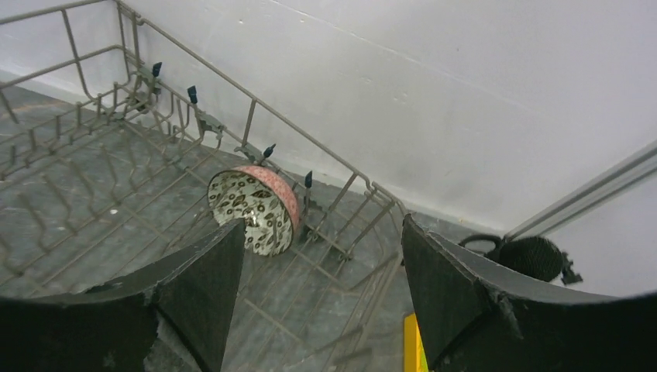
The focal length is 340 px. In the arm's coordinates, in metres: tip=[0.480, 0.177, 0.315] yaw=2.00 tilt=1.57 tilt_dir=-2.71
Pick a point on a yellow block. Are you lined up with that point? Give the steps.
Yellow block: at (414, 350)
Spot straight below the gripper: (234, 363)
Error right in the image ≈ 0.218 m
Error up in the image ≈ 0.025 m
Image right, in the arm's axes = (cos(yaw), sin(yaw)) = (cos(2.00), sin(2.00)) = (-0.416, 0.909)
Image up, in the arm's axes = (-sin(yaw), cos(yaw)) = (-0.909, -0.416)
Move = error right × image right + error up × image up = 0.218 × (-0.416, 0.909) + 0.025 × (-0.909, -0.416) = (-0.113, 0.188) m
Goal = tip + move = (0.480, 0.177) + (-0.113, 0.188) = (0.367, 0.365) m
Length of the move = √((-0.113)² + 0.188²) = 0.219 m
Lined up (within 0.02 m)? 0.219 ≥ 0.02, so no
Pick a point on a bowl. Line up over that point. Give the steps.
Bowl: at (249, 193)
Spot straight below the gripper: (234, 363)
Error right in the image ≈ -0.021 m (measured in the arm's xy plane; from this camera angle, the point appears right of the landing spot)
Error up in the image ≈ 0.182 m
Image right, in the arm's axes = (cos(yaw), sin(yaw)) = (cos(2.00), sin(2.00)) = (-0.416, 0.909)
Image up, in the arm's axes = (-sin(yaw), cos(yaw)) = (-0.909, -0.416)
Move = error right × image right + error up × image up = -0.021 × (-0.416, 0.909) + 0.182 × (-0.909, -0.416) = (-0.157, -0.095) m
Goal = tip + move = (0.480, 0.177) + (-0.157, -0.095) = (0.323, 0.082) m
Length of the move = √((-0.157)² + (-0.095)²) = 0.184 m
Lined up to begin with (within 0.02 m)? 0.184 ≥ 0.02, so no
